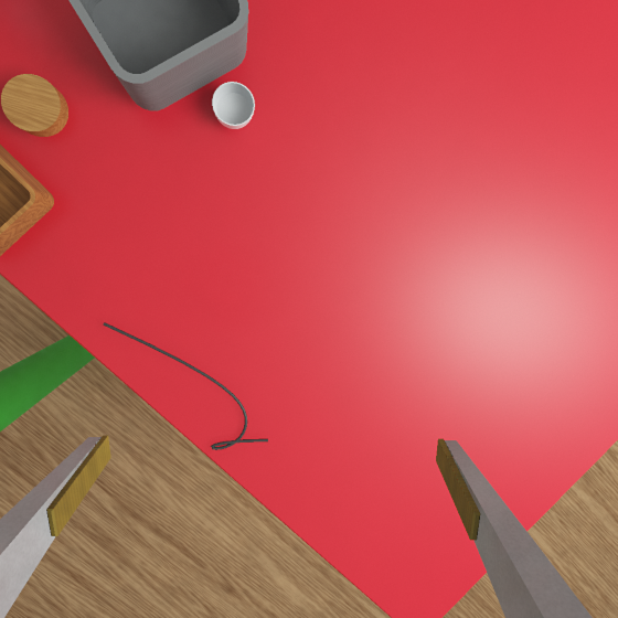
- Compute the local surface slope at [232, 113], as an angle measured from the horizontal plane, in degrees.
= 0
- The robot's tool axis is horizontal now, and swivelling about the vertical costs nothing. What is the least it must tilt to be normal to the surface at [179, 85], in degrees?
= 0
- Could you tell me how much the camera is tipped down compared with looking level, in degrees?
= 78
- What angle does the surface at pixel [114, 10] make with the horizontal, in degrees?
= 0
